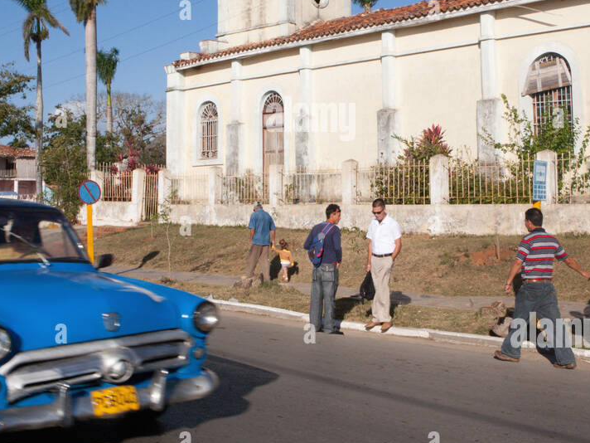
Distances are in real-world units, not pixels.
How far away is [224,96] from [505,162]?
13944mm

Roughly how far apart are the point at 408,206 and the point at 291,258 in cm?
351

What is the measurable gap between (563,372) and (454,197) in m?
9.86

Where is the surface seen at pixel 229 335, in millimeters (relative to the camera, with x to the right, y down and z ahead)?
(-892, 1538, 10792)

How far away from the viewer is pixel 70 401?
15.4 ft

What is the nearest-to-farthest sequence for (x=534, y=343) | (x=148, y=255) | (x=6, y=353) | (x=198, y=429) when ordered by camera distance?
1. (x=6, y=353)
2. (x=198, y=429)
3. (x=534, y=343)
4. (x=148, y=255)

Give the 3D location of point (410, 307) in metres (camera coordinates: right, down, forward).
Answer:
(1.89, 1.39, 12.87)

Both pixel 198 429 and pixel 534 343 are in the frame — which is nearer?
pixel 198 429

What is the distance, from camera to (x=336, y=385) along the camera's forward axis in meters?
7.67

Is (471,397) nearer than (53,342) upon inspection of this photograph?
No

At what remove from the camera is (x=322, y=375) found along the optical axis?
26.8 feet

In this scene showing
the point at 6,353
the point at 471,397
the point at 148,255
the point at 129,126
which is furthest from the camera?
the point at 129,126

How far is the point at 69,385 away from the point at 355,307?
353 inches

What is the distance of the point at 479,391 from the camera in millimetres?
7530

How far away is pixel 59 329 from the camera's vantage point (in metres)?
4.79

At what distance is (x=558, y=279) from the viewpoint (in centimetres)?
1389

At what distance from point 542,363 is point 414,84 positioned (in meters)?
15.0

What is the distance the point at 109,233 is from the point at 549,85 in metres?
15.0

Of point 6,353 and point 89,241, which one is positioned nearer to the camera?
point 6,353

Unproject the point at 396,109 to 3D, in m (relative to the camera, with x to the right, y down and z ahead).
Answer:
(3.08, -3.41, 23.41)

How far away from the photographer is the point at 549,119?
19877mm

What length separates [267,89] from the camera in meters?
27.3

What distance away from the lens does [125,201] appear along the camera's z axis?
92.8 ft
